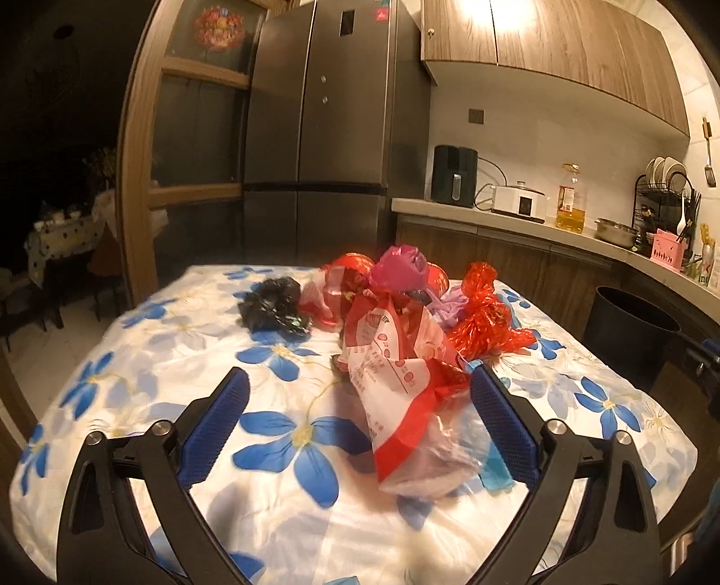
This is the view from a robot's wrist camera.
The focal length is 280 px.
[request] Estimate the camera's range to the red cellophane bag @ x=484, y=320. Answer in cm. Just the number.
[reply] 28.0
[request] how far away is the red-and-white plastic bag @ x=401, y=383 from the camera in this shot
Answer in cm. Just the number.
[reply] 14.9
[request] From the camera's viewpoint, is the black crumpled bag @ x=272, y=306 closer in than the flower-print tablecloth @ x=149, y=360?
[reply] no
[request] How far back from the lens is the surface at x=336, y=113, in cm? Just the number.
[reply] 88.5
